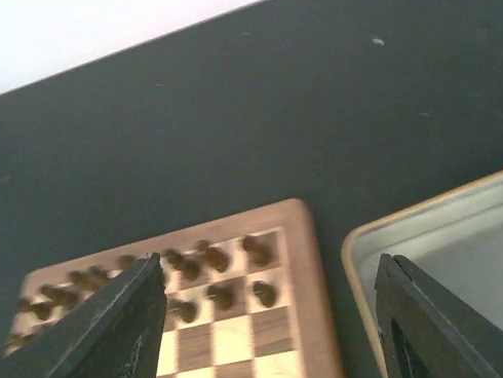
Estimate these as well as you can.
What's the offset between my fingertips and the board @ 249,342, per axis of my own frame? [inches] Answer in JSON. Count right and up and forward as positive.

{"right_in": -0.4, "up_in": -7.1, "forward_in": 4.7}

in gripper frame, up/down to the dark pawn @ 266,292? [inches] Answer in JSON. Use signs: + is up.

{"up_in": -5.9}

